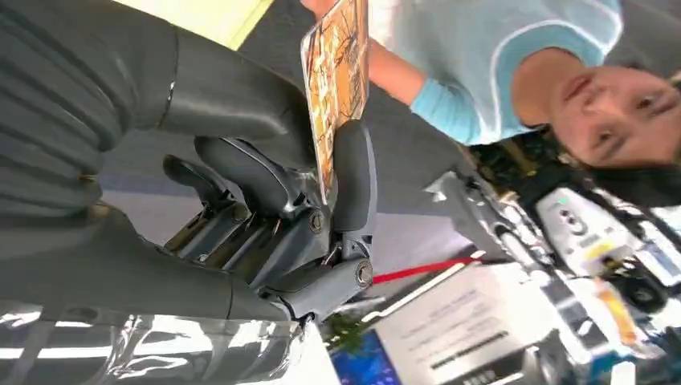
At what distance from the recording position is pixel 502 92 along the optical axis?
0.742 metres

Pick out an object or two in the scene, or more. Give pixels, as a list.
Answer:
- card [337,81]
